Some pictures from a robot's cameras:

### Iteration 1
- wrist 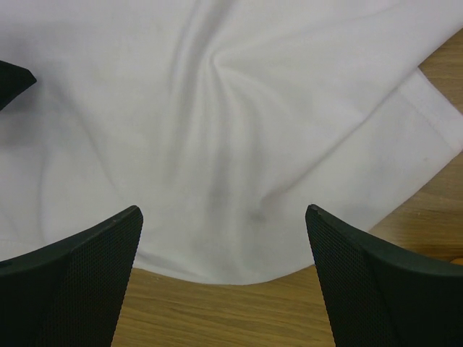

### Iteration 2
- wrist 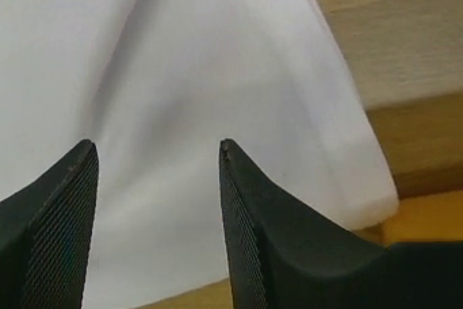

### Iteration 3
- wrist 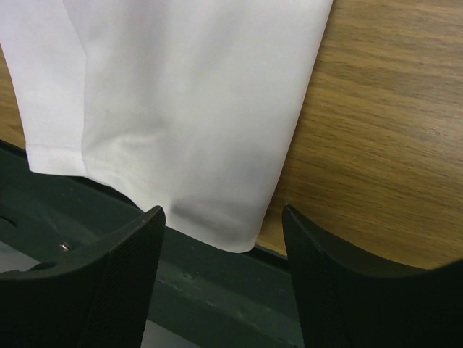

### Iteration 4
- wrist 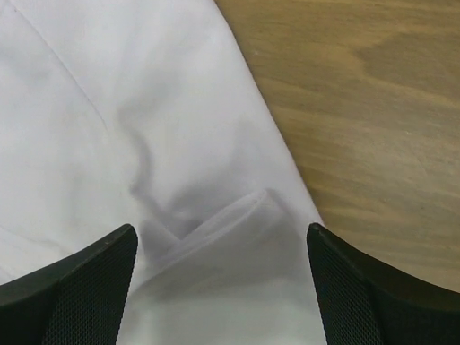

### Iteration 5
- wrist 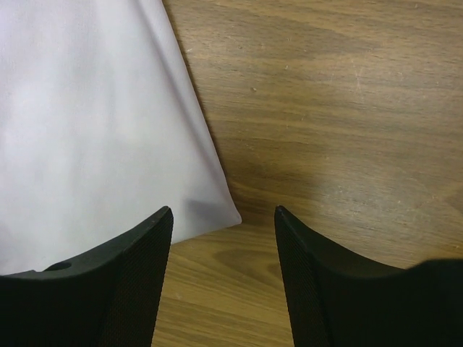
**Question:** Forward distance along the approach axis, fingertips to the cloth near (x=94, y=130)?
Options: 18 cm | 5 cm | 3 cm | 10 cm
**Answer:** 5 cm

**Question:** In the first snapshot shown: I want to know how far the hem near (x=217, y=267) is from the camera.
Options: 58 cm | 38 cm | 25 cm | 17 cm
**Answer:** 25 cm

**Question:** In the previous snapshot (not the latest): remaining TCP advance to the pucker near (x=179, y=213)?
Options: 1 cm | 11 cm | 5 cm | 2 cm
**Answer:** 2 cm

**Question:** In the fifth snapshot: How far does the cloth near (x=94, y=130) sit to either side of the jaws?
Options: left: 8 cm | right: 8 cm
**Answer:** left: 8 cm

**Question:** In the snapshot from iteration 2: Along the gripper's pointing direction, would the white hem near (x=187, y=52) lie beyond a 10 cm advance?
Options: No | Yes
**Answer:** No

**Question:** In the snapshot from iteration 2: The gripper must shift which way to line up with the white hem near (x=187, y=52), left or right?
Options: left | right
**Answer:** right

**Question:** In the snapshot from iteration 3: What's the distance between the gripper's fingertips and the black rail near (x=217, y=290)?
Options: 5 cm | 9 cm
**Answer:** 9 cm

